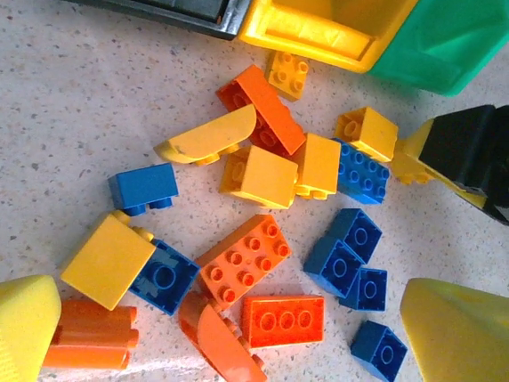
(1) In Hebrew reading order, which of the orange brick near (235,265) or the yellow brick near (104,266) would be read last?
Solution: The yellow brick.
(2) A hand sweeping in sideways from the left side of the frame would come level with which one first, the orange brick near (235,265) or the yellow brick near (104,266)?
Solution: The yellow brick.
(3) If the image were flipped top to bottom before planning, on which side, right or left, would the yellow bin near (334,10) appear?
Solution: Right.
